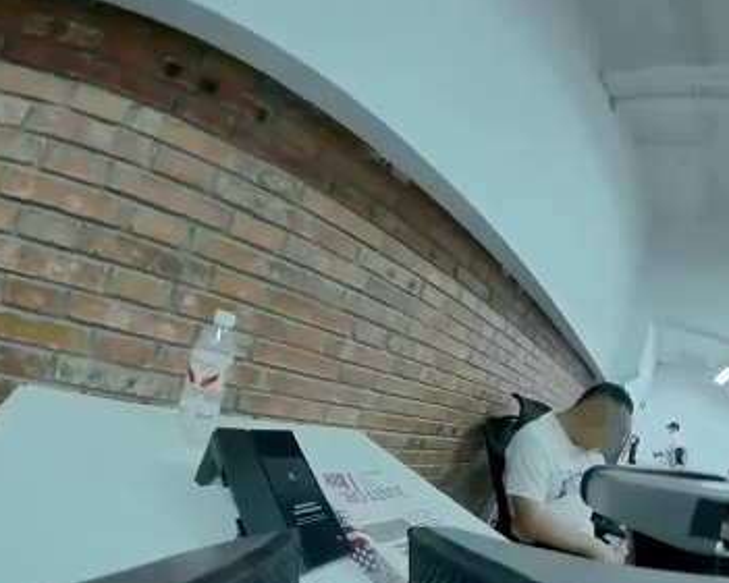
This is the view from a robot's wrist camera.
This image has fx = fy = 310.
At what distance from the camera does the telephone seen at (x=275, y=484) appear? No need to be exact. approx. 30 cm
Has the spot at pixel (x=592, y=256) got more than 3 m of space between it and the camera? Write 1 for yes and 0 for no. 0
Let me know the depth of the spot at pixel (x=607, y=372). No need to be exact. approx. 217 cm
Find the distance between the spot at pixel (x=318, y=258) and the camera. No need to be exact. approx. 73 cm
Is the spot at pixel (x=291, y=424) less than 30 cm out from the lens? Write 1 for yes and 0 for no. 0
